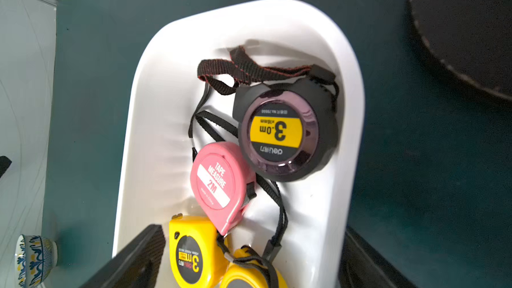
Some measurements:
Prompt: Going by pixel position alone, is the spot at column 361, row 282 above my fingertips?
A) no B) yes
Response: A)

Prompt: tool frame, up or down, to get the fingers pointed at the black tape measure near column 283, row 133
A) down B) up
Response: B)

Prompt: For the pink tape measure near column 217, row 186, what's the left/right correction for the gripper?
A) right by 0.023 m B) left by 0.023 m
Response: B)

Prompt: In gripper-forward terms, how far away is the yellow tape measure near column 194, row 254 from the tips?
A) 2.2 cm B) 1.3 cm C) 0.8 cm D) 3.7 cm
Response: D)

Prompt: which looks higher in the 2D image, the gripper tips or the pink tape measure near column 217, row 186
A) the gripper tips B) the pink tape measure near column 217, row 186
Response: B)

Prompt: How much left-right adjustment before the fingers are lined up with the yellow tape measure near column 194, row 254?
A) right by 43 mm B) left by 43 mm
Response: B)

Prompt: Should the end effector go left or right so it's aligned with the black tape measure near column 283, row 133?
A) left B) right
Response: B)

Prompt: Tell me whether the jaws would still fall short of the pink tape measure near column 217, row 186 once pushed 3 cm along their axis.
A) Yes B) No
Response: A)

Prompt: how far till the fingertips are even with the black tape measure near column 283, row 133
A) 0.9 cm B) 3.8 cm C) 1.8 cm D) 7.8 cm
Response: B)

